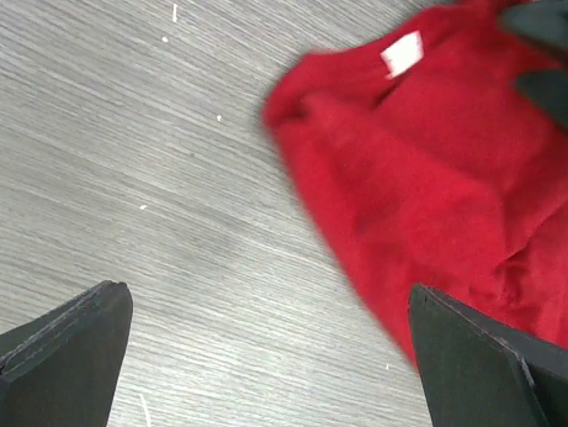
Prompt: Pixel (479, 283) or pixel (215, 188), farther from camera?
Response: pixel (479, 283)

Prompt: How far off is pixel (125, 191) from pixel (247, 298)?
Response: 10.0cm

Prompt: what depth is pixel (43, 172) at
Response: 27.2cm

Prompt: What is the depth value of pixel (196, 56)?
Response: 30.2cm

